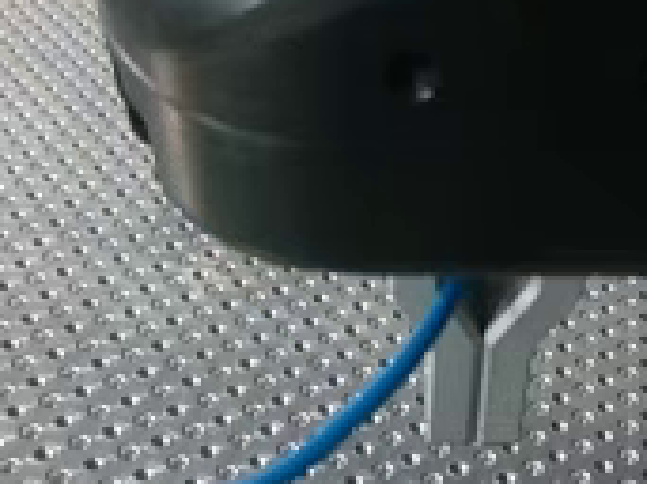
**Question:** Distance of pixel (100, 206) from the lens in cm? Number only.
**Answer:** 61

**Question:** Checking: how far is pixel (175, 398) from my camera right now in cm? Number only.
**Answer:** 48

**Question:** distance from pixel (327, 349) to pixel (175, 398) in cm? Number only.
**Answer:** 8

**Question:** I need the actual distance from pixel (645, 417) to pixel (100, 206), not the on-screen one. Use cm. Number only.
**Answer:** 30

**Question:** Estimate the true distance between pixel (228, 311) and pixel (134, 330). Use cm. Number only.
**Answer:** 5

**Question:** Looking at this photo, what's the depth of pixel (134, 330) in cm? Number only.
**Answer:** 52

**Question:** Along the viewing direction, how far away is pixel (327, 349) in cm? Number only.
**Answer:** 52

